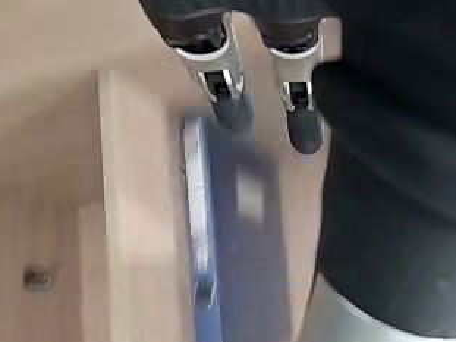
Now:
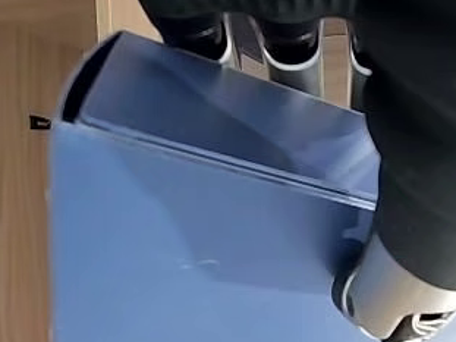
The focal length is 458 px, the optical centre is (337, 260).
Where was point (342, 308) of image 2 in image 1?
moved
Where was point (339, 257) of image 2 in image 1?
moved
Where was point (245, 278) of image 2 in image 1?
hidden
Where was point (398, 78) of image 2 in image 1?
on the gripper
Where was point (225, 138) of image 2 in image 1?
moved
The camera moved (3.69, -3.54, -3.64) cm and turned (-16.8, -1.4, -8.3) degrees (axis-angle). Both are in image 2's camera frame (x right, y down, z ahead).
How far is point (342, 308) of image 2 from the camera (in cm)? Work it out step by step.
Match in image 1: it moved, so can't triangulate
Depth by eye: about 11.8 cm
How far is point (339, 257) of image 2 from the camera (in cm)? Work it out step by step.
Match in image 1: it moved, so can't triangulate
Depth by eye: about 11.4 cm
